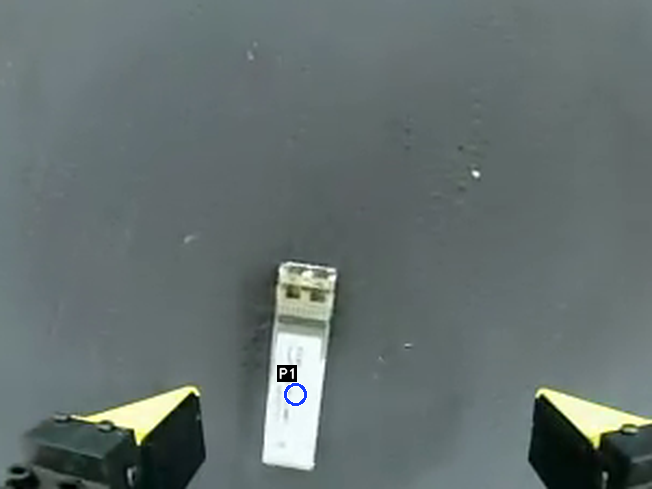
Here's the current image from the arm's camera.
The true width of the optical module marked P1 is 0.015 metres.
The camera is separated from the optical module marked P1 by 0.114 metres.
